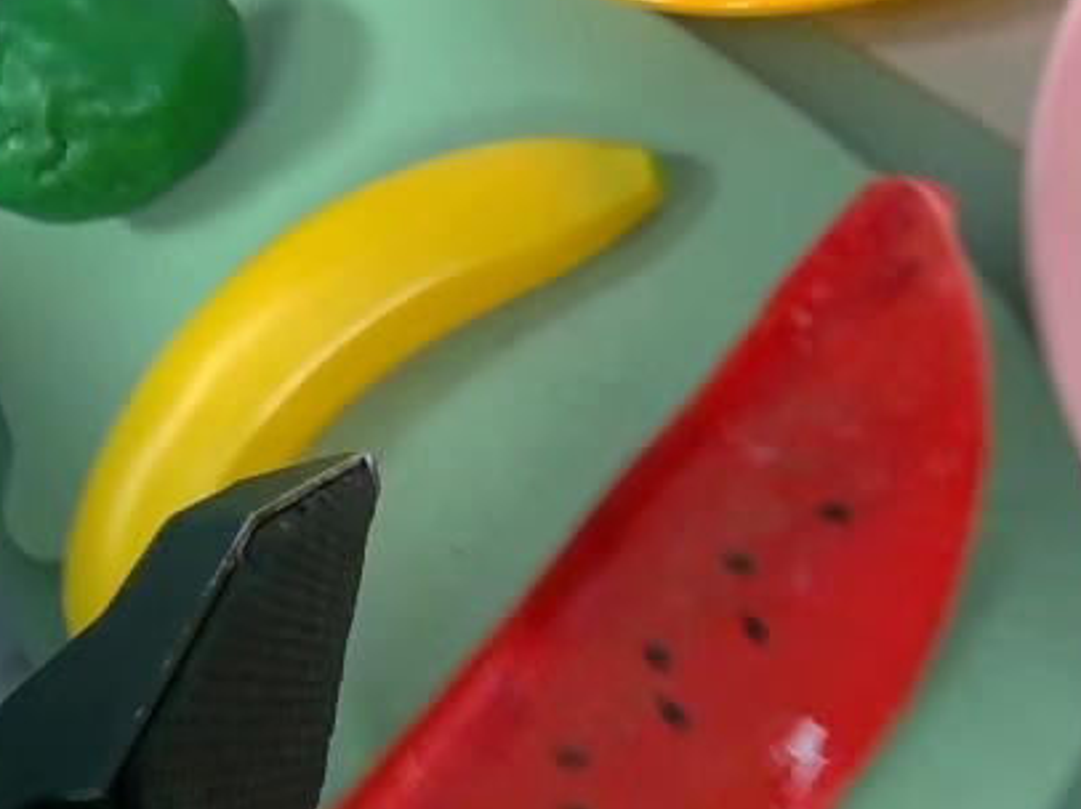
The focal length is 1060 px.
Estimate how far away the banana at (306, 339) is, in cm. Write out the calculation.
Actual span ≈ 12.5 cm
Endpoints: (78, 507), (579, 141)
Apparent span = sqrt((579 - 78)^2 + (507 - 141)^2) = 620 px
Depth = focal length * actual span / apparent span = 1060 * 12.5 / 620 = 21.4 cm
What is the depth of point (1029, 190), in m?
0.165
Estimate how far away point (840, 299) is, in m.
0.153
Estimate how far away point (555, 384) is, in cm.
21.4
